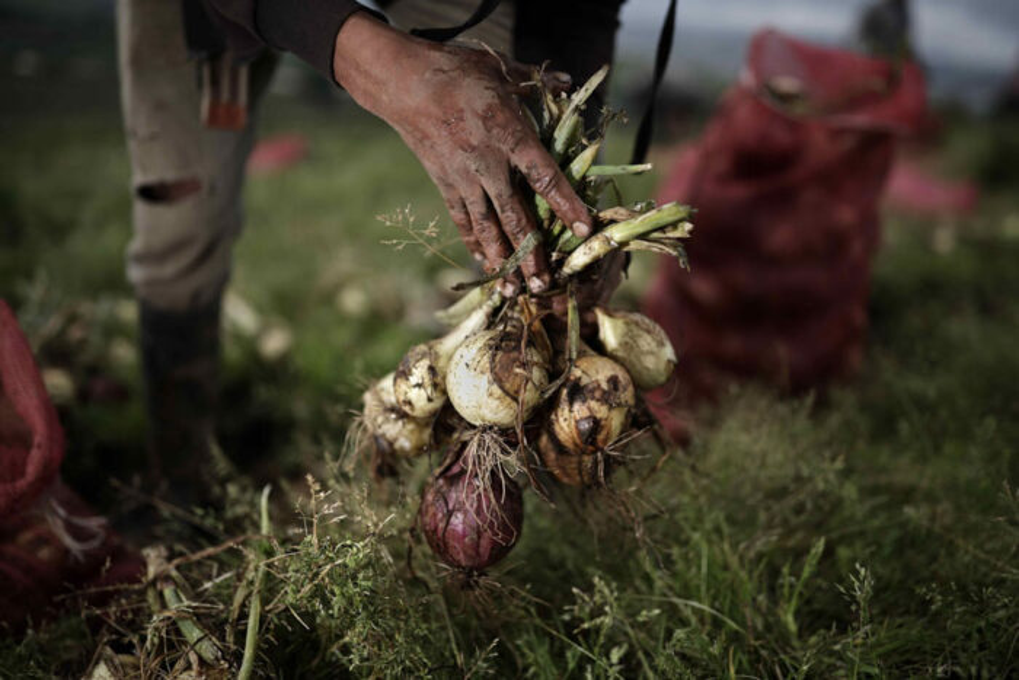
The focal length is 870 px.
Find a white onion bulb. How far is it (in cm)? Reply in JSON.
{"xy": [495, 379], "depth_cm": 67.7}
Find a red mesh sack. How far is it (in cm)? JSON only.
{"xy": [782, 220], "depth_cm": 133.8}
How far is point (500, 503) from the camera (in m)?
0.706
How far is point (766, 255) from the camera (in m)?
1.353
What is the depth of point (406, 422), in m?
0.746
